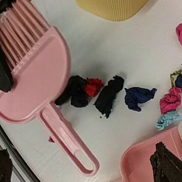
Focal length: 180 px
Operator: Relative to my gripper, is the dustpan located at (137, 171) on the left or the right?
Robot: right
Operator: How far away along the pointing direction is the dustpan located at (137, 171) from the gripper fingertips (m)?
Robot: 0.10 meters
